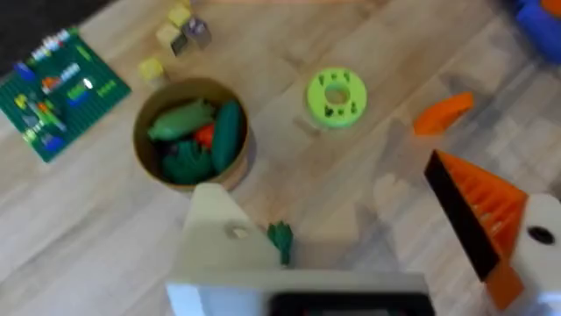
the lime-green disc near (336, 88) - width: 9 cm
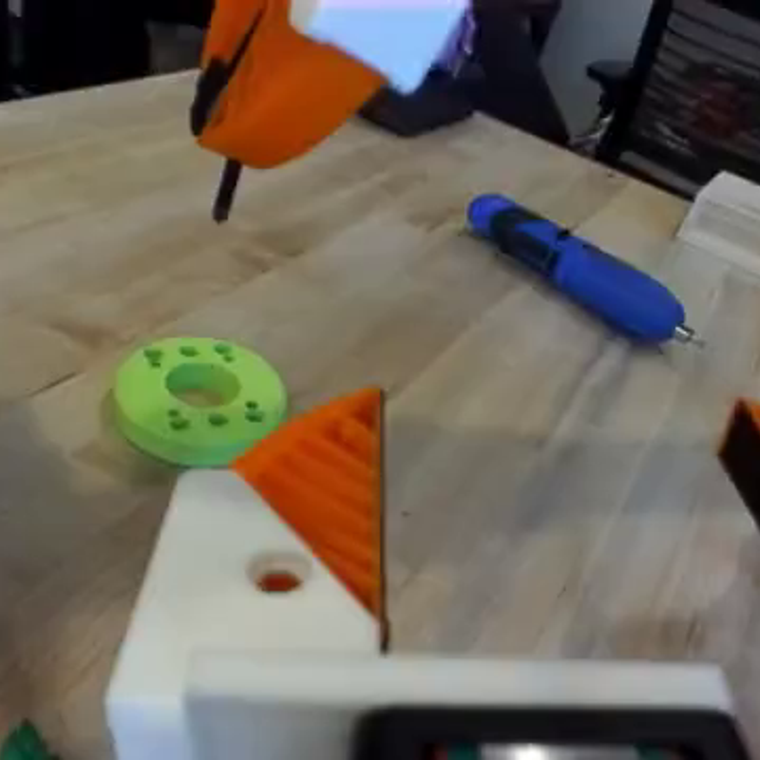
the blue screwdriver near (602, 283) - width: 4 cm
